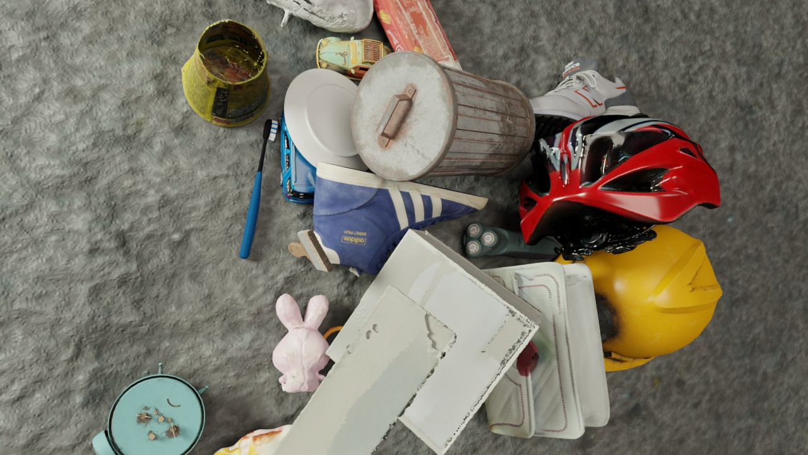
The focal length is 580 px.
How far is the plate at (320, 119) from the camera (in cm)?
68.2
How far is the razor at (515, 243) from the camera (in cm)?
76.1
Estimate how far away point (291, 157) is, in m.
0.66
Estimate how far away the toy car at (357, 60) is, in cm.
72.1
